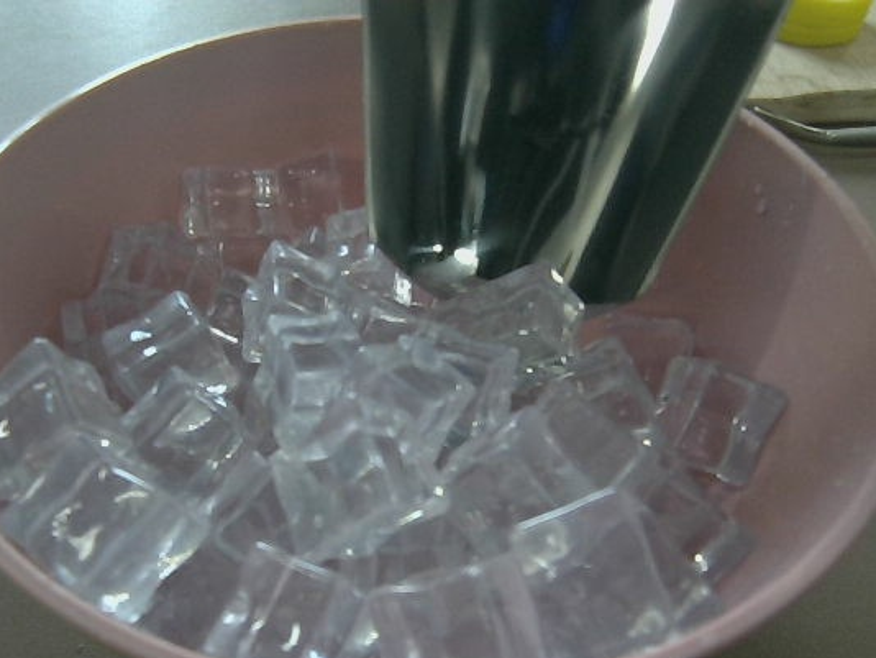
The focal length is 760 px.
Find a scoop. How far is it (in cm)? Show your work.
Location: (542, 130)
Opposite edges: (368, 150), (714, 150)
Apparent size = 714 - 368 = 346 px
Real size ≈ 7.9 cm
Distance from the camera = focal length * real size / apparent size = 760 * 7.9 / 346 = 17.4 cm
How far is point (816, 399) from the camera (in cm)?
16.7
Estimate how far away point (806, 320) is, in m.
0.18
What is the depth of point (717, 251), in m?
0.21
